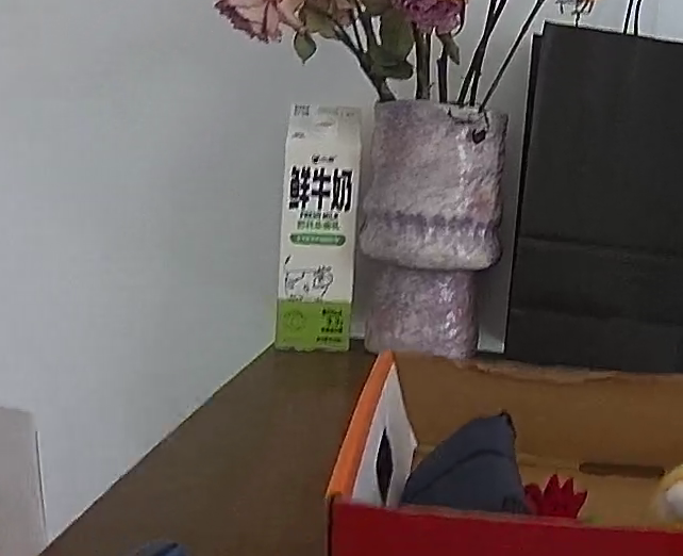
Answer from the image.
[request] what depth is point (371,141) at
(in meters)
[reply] approximately 0.751 m
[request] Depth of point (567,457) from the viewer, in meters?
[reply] approximately 0.497 m
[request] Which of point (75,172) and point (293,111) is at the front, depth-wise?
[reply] point (293,111)
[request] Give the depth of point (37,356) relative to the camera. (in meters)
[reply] approximately 0.946 m
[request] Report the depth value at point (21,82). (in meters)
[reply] approximately 0.895 m
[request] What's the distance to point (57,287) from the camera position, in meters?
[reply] approximately 0.924 m
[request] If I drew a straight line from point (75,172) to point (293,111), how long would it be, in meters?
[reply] approximately 0.306 m
